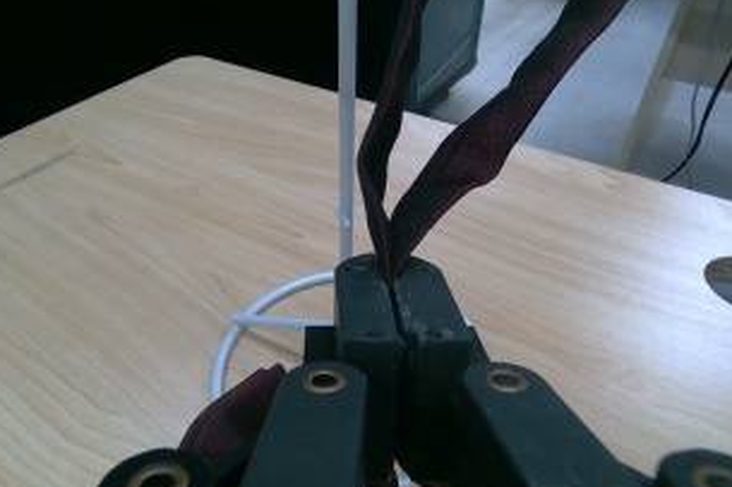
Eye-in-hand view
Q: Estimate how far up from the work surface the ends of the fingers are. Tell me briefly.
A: I'd estimate 13.2 cm.
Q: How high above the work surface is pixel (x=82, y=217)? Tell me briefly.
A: Its height is 0.0 cm.
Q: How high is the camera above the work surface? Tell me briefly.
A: It's 21.4 cm up.
